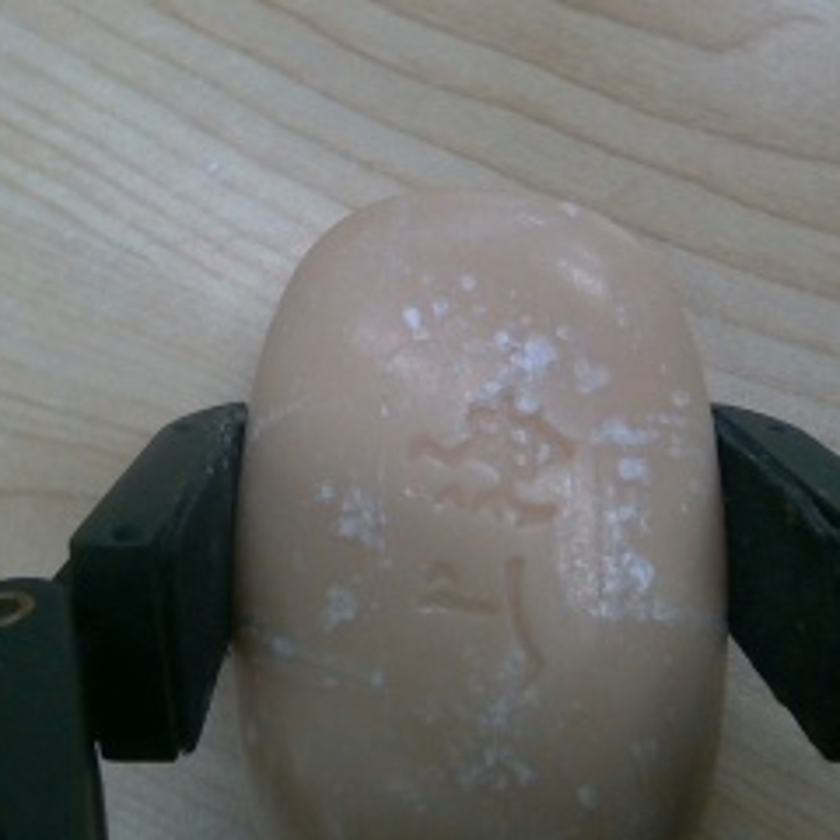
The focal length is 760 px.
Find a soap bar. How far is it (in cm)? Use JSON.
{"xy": [481, 631], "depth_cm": 6.7}
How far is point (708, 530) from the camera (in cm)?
7.6
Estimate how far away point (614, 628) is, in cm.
6.8
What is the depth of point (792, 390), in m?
0.11
